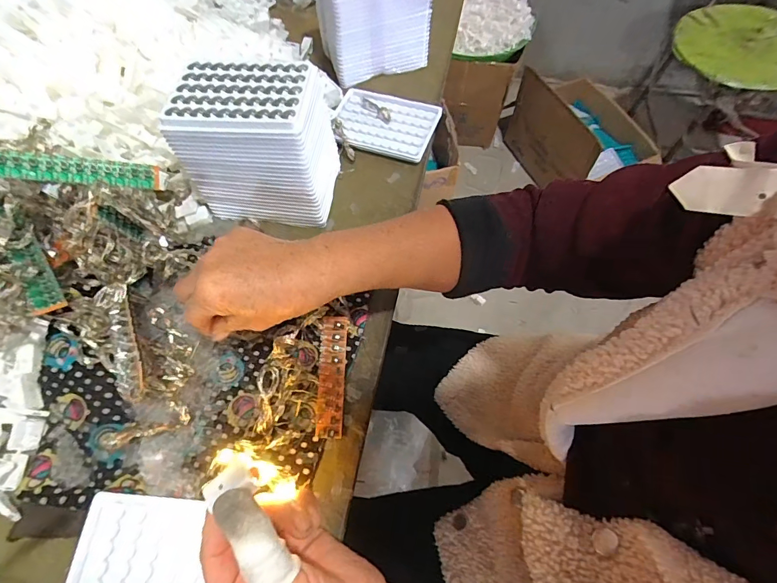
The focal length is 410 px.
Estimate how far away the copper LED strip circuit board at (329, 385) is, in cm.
35.2
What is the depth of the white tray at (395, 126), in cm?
51.4
